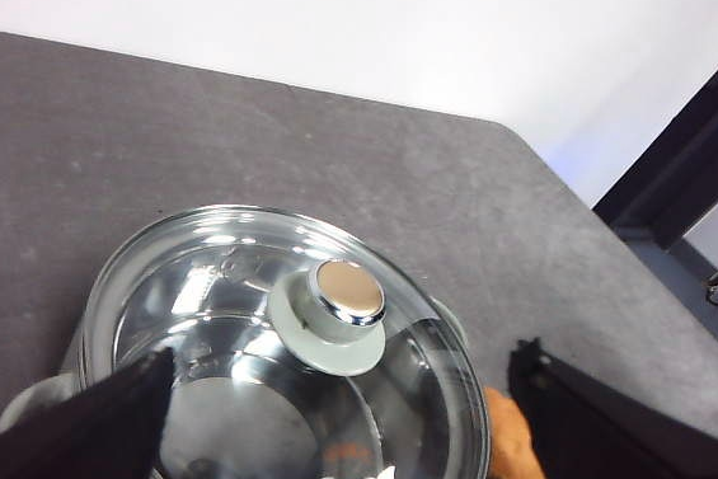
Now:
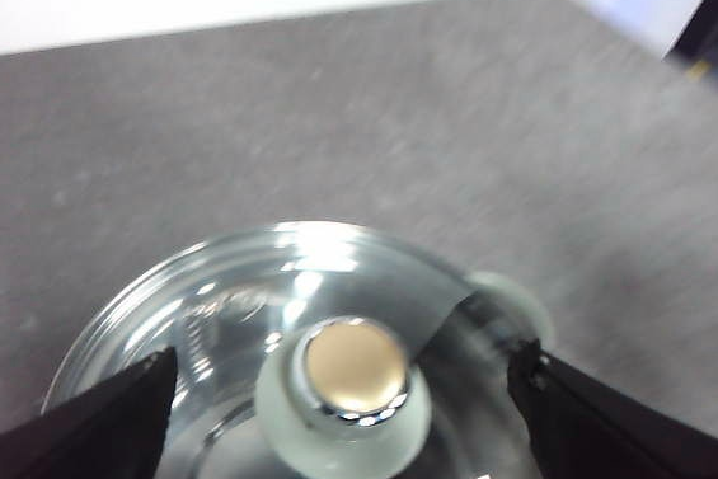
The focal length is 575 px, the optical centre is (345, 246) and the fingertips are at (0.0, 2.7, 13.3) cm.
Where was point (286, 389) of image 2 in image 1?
[292, 303]
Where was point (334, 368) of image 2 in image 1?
[336, 287]
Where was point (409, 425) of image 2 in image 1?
[371, 346]
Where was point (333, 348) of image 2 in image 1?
[337, 275]
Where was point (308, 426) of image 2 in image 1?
[303, 325]
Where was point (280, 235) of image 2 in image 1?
[287, 221]
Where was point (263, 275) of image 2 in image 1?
[268, 246]
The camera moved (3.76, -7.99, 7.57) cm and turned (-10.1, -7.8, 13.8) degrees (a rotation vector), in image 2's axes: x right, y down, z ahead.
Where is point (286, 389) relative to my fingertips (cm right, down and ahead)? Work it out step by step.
Match in image 1: (292, 303)
Lens distortion: small
Corrected for the turn = (292, 303) rotated by (10.1, 7.8, -13.8) degrees = (373, 204)
Shift in y = 204 - 389 = -185 px
Pixels from centre = 204 - 246 = -42 px
Depth = (focal length · move down - pixels from centre · move ahead) / shift = (575 · (-7.99) - (-42) · 7.57) / (-185) = (-4594.25 - (-317.94)) / (-185) = -4276.31 / (-185) = 23.1 cm
Right of the camera = (x - centre x) · depth / focal length = (286 - 345) · 23.1 / 575 = -2.4 cm
Down from the camera = (y - centre y) · depth / focal length = (389 - 246) · 23.1 / 575 = 5.7 cm
Offset = (right, down, depth) - fingertips = (-2.4, 5.7, 23.1) - (0.0, 2.7, 13.3) = (-2.4, 3.0, 9.8) cm
If I closed now, would that point be between the fingertips? no
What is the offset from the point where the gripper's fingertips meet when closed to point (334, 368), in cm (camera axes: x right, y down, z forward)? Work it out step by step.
Match in image 1: (336, 287)
Lens distortion: small
Corrected for the turn = (336, 287) rotated by (10.1, 7.8, -13.8) degrees = (412, 178)
Shift in y = 178 - 368 = -190 px
Pixels from centre = 178 - 246 = -68 px
Depth = (focal length · move down - pixels from centre · move ahead) / shift = (575 · (-7.99) - (-68) · 7.57) / (-190) = (-4594.25 - (-514.76)) / (-190) = -4079.49 / (-190) = 21.5 cm
Right of the camera = (x - centre x) · depth / focal length = (334 - 345) · 21.5 / 575 = -0.4 cm
Down from the camera = (y - centre y) · depth / focal length = (368 - 246) · 21.5 / 575 = 4.6 cm
Offset = (right, down, depth) - fingertips = (-0.4, 4.6, 21.5) - (0.0, 2.7, 13.3) = (-0.4, 1.9, 8.2) cm
If I closed now, would that point be between the fingertips? no
